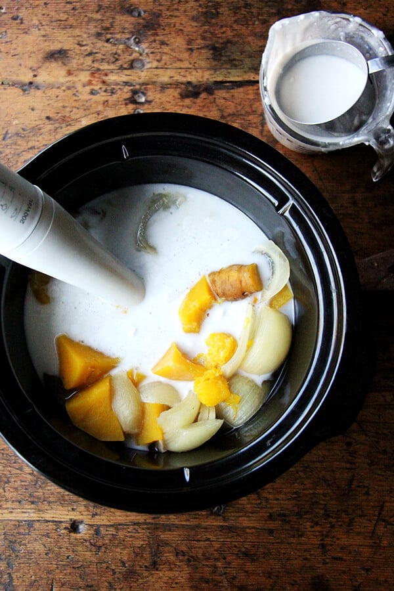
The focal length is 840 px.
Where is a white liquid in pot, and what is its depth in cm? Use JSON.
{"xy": [161, 275], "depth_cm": 66.9}
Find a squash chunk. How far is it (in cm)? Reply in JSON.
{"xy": [95, 412], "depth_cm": 64.5}
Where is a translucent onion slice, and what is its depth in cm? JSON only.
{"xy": [241, 345], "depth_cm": 65.3}
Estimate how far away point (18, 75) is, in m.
0.723
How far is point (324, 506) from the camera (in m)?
0.695
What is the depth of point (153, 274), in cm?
66.9
